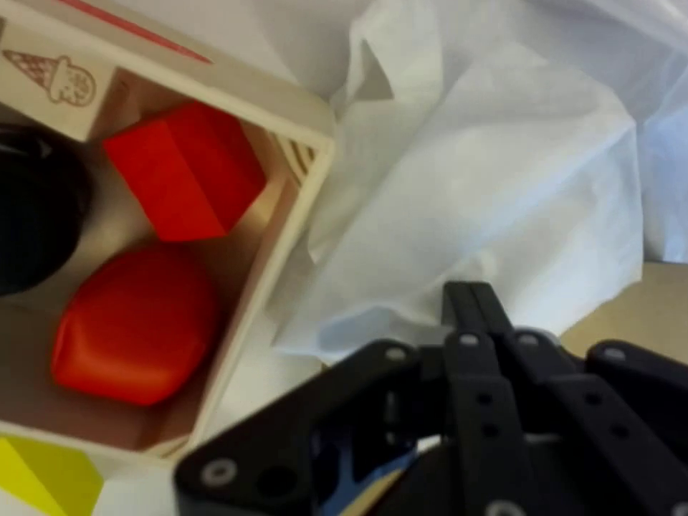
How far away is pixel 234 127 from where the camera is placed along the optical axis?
0.187 meters

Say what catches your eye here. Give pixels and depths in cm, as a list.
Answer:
- pale tile (47, 83): 15.5 cm

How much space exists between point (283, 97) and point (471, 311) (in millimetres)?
87

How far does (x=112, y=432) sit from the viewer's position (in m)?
0.189

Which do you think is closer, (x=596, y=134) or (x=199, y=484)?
(x=199, y=484)

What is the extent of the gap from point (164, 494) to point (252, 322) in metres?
0.081

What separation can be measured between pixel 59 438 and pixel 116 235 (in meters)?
0.074

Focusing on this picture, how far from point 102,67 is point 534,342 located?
139 mm

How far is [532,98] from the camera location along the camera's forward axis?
5.79 inches

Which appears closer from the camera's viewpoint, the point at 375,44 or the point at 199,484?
the point at 199,484

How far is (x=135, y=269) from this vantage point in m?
0.187

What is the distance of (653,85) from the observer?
0.195 meters

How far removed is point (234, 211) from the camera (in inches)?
7.00

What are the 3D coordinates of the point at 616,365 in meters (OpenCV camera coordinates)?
(0.060, 0.024, 0.113)

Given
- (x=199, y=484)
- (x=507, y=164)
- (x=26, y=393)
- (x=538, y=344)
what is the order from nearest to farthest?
1. (x=199, y=484)
2. (x=538, y=344)
3. (x=507, y=164)
4. (x=26, y=393)

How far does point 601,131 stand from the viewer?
0.141 meters

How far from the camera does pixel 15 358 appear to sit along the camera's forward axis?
19.8cm

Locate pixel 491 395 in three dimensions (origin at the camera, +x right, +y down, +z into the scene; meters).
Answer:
(0.028, 0.026, 0.097)
